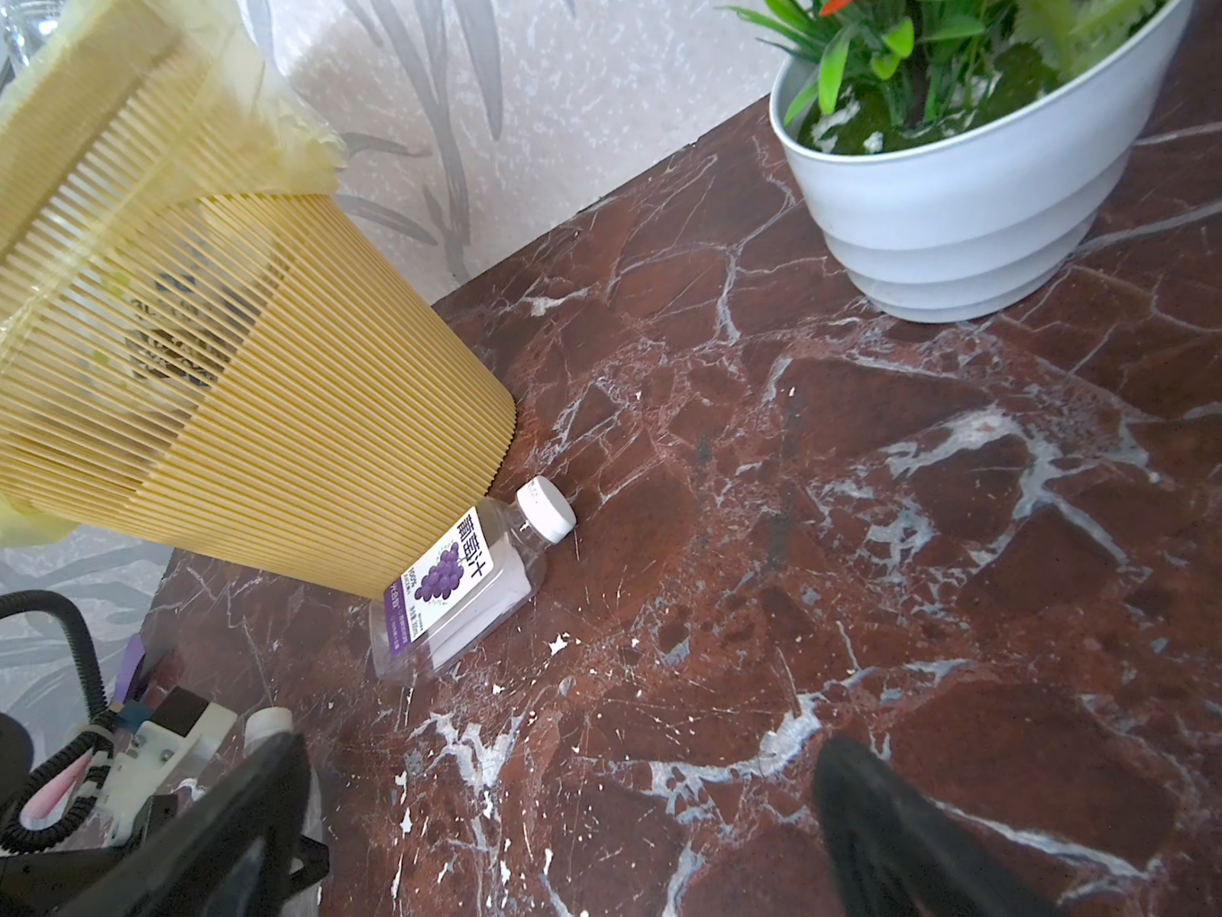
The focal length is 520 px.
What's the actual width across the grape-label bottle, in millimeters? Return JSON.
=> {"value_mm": 69}
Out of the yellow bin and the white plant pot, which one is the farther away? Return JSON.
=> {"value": "yellow bin"}
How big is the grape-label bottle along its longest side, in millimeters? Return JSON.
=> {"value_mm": 160}
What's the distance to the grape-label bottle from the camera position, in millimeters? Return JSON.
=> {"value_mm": 319}
